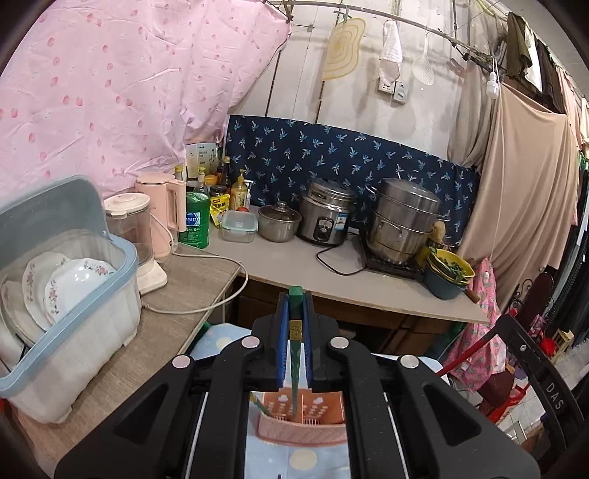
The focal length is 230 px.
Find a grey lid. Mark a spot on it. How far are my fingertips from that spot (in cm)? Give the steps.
Where the fingertips would meet: at (294, 298), depth ~ 13.1 cm
Grey lid: at (279, 212), depth ~ 94.1 cm
Forward = object depth - fingertip depth = 94.1 - 13.1 = 81.0 cm
Right of the fingertips ~ -6.7 cm
Down from the fingertips ~ -14.8 cm
Straight-line distance = sqrt(forward**2 + right**2 + down**2) = sqrt(81.0**2 + (-6.7)**2 + (-14.8)**2) = 82.6 cm
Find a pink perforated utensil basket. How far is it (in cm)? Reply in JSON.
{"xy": [326, 406], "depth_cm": 31.1}
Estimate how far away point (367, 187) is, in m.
1.117
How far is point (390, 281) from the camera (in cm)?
84.0
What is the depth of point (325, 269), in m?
0.828
